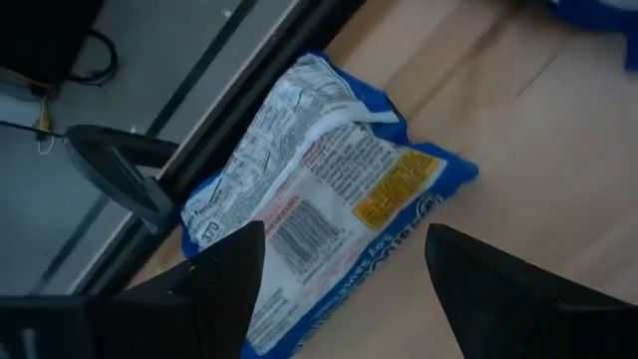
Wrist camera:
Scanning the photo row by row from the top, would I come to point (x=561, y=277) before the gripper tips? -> No.
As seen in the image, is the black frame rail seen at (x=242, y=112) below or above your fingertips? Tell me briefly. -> The black frame rail seen at (x=242, y=112) appears above the fingertips in the image.
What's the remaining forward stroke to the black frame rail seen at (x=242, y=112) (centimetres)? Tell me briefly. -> Around 8.2 cm forward.
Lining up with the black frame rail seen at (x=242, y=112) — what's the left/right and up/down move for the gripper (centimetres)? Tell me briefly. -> Translate 5.3 cm to the left and 3.1 cm up.
